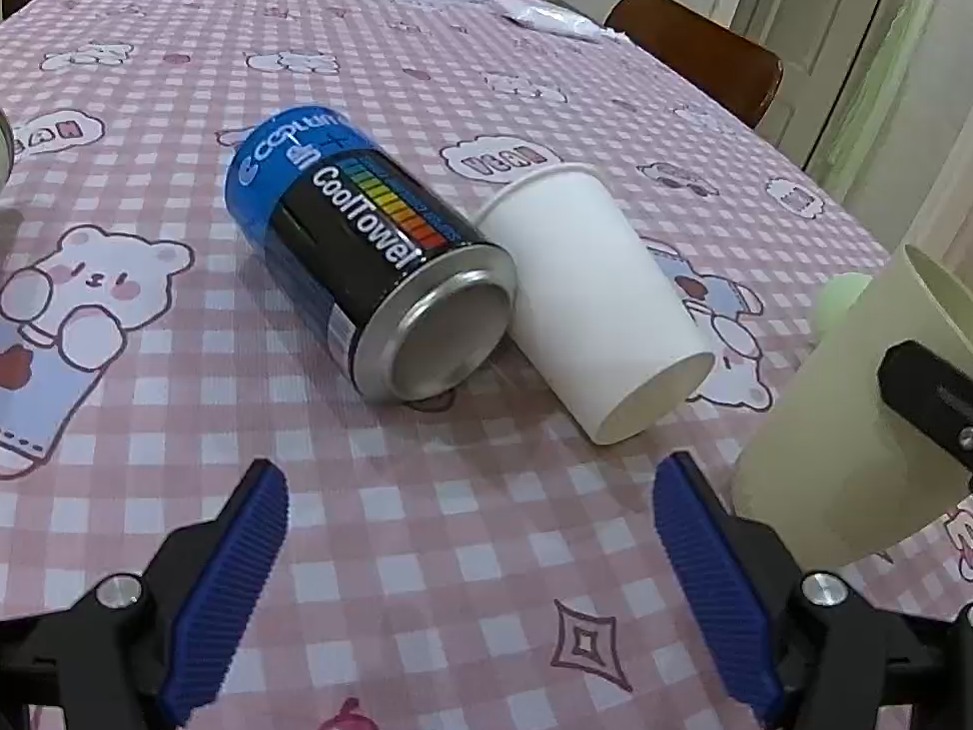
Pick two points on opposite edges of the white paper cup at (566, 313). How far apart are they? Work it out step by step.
Physical size ≈ 5.9 cm
Endpoints: (519, 347), (653, 253)
Size in the image = sqrt((653 - 519)^2 + (347 - 253)^2) = 164 px
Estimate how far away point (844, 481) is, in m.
0.153
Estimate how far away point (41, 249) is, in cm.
22.3
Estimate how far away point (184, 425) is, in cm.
18.2
